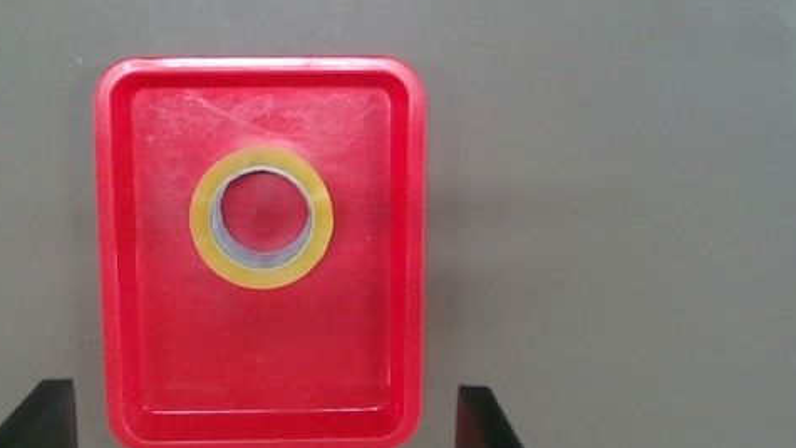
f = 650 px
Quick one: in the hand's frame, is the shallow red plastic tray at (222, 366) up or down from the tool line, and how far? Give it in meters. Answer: 0.165 meters down
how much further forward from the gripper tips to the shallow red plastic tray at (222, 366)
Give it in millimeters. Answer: roughly 392 millimeters
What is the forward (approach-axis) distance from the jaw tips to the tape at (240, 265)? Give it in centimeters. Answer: roughly 34.3 centimeters
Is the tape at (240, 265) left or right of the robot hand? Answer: left
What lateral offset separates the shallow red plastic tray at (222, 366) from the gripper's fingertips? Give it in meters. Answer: 0.067 meters left
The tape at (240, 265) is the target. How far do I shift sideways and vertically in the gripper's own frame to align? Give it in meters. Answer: 0.044 meters left; 0.060 meters down
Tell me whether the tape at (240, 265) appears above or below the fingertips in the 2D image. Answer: above
